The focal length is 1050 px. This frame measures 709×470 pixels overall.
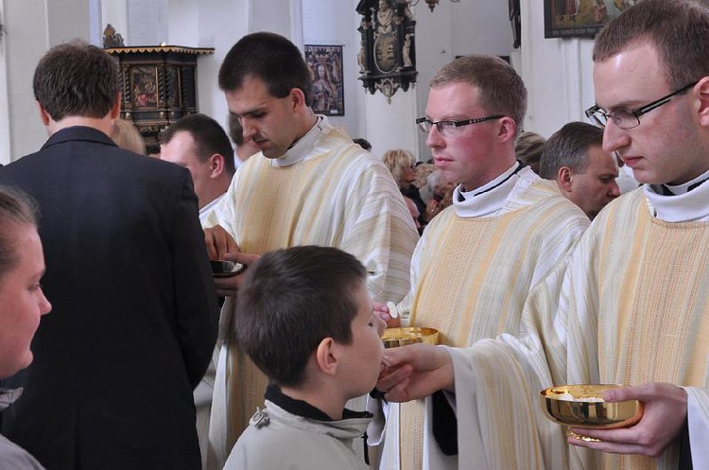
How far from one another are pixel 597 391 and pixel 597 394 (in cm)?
4

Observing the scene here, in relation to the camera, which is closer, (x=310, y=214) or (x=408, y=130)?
(x=310, y=214)

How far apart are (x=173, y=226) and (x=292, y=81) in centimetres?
101

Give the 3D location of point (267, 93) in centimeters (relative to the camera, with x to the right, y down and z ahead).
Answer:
(-34, -55, 403)

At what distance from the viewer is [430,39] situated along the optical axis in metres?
21.4

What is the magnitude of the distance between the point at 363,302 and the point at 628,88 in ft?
2.60

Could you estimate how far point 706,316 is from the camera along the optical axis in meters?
2.41

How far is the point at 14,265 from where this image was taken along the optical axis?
6.89 ft

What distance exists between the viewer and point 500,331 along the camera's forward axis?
10.7 ft

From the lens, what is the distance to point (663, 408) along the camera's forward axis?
2.22 meters

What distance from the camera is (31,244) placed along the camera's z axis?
2.15 metres

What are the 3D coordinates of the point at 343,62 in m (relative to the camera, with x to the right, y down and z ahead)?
(-0.28, -4.46, 27.16)

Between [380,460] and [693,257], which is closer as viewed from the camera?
[693,257]

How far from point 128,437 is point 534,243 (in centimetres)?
140

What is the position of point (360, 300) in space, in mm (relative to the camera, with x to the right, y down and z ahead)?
(14, 153, 2461)

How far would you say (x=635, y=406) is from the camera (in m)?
2.22

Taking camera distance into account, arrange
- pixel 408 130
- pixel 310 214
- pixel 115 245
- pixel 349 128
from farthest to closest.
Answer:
1. pixel 349 128
2. pixel 408 130
3. pixel 310 214
4. pixel 115 245

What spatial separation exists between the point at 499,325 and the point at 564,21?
9048mm

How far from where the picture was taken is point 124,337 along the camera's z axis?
324cm

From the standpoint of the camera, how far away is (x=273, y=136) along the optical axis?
4.11 m

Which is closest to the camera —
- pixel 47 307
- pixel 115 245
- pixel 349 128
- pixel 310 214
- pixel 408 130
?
pixel 47 307

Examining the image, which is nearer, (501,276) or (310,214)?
(501,276)

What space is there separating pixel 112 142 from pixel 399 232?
46.5 inches
